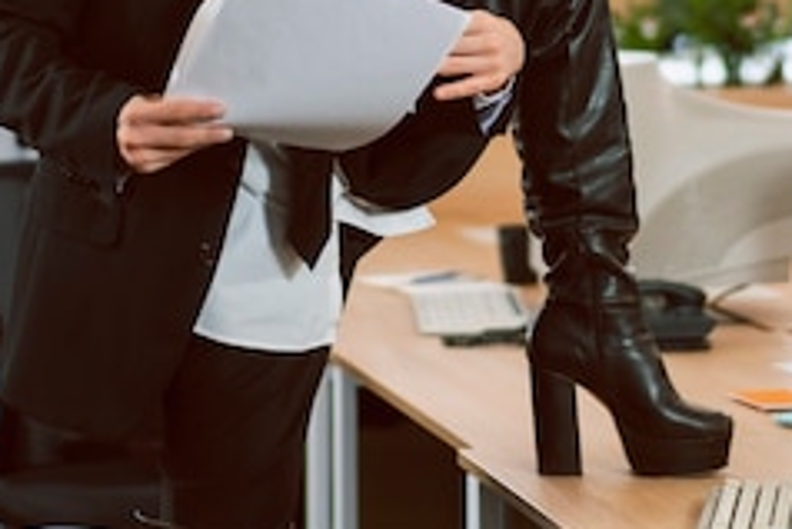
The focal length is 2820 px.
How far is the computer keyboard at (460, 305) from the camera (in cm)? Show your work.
Edge pixels: (412, 312), (520, 302)
Physical span ≈ 17.8 cm
Apparent span = √((520 − 412)² + (312 − 302)²) = 108 px
Depth = focal length × physical span ÷ apparent span = 2820 × 17.8 ÷ 108 = 464.8 cm
